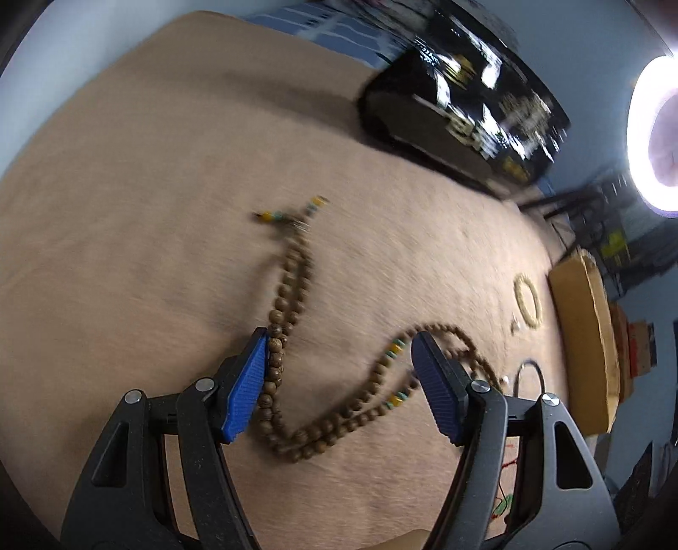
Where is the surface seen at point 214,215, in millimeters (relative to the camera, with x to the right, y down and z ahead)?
(-69, -28, 130)

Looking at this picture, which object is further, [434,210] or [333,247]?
[434,210]

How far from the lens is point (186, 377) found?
0.313 feet

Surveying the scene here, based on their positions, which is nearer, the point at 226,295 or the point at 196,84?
the point at 226,295

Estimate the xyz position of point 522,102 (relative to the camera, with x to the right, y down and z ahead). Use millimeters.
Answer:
(184, -165, 173)

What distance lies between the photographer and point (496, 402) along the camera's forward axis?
2.52 inches

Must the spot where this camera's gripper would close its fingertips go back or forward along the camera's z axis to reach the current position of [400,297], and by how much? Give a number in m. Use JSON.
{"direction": "forward", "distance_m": 0.031}

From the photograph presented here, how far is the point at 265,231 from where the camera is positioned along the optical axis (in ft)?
0.459

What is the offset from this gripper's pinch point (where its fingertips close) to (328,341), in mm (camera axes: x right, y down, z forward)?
(-5, 4, 1)

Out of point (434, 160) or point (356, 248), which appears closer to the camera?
point (356, 248)

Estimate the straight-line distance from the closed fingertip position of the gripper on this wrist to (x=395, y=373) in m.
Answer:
0.043

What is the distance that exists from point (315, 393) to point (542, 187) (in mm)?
729

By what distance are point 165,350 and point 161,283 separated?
0.033m

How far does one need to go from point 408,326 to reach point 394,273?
0.115 ft

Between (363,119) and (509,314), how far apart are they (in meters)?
0.234

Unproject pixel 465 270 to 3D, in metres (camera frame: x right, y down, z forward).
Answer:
(0.106, 0.003, 0.202)

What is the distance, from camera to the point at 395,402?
0.423ft

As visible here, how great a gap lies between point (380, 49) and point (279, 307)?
0.594 meters

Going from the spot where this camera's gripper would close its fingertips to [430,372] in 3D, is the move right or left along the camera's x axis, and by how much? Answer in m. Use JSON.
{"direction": "right", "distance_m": 0.036}

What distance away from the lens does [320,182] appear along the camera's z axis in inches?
6.74

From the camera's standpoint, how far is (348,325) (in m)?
0.140

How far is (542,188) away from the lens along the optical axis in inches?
19.77

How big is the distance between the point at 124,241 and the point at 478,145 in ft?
0.945

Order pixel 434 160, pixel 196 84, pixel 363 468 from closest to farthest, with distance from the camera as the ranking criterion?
1. pixel 363 468
2. pixel 196 84
3. pixel 434 160

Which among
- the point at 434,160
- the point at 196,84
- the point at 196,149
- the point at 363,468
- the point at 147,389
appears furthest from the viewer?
the point at 434,160

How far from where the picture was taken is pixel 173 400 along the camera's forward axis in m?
0.068

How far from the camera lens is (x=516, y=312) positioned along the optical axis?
215 millimetres
